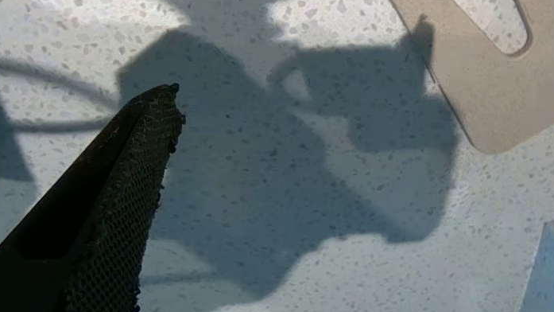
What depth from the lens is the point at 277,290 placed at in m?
0.31

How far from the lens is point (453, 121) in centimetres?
25.2

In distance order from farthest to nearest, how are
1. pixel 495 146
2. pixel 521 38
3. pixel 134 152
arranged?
pixel 495 146 > pixel 521 38 > pixel 134 152

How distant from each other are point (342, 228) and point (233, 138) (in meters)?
0.09

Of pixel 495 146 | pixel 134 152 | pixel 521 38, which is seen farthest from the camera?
pixel 495 146

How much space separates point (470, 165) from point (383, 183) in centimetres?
4.8

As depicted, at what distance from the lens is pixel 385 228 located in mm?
289

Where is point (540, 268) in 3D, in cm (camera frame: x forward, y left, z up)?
(30.8, -16.3, -7.0)

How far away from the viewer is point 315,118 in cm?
24.6

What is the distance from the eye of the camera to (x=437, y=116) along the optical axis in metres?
0.25

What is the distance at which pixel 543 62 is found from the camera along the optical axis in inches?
9.08

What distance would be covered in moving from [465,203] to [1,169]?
0.24m

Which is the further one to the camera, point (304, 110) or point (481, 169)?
point (481, 169)

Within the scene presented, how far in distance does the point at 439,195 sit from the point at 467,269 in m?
0.07

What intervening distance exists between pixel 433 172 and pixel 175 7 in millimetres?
154

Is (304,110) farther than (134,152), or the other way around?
(304,110)

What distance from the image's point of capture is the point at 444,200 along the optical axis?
0.28 metres

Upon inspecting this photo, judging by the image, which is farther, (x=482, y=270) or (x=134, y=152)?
(x=482, y=270)

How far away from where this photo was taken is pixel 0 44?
8.45 inches

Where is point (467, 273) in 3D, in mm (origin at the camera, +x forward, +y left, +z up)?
(317, -120, -73)

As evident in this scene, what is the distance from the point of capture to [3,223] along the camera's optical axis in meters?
0.27

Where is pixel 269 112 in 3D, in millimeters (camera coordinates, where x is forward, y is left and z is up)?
(242, 3, 21)
